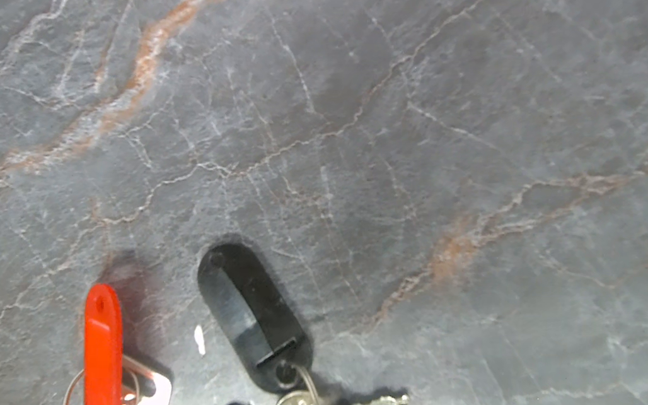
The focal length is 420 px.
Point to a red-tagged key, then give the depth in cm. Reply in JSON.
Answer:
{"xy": [102, 362], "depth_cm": 12.8}

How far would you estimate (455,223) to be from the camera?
135 mm

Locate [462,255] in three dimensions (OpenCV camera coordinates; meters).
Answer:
(0.042, 0.014, 0.136)

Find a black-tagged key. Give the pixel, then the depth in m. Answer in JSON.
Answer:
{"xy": [251, 316], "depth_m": 0.135}

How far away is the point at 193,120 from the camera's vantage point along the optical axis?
13.4 centimetres

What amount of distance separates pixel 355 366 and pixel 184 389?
5.7cm

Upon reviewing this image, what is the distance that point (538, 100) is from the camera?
0.431 ft

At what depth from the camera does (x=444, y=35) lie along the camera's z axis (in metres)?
0.13

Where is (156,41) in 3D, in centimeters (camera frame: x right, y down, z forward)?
(-5.6, -4.9, 13.1)

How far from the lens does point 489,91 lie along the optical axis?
131 mm

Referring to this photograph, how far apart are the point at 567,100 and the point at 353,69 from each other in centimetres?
6.4

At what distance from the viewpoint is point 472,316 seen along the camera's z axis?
138mm

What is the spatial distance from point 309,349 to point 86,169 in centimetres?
9.2

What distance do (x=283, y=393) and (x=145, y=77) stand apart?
0.11 m

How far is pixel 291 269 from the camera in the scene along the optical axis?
13.8 cm

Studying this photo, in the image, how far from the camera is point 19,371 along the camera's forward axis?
143mm
